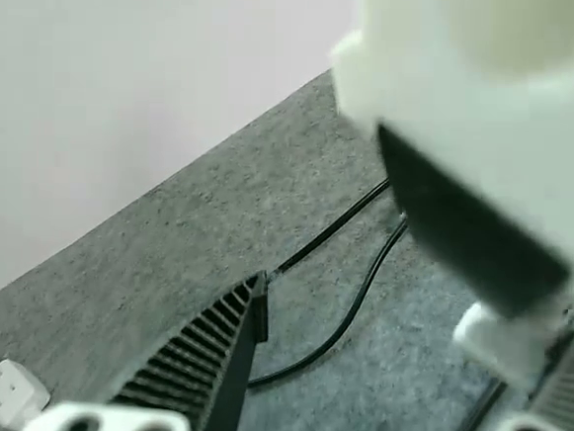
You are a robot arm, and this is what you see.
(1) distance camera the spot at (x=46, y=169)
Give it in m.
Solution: 0.385
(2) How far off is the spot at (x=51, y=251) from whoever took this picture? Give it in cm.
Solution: 42.6
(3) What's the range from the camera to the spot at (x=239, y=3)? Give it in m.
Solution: 0.354
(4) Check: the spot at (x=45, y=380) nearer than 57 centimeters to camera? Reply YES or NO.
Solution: YES
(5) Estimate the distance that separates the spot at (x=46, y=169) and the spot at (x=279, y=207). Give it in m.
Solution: 0.214
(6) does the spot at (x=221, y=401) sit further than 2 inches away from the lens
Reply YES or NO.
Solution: YES
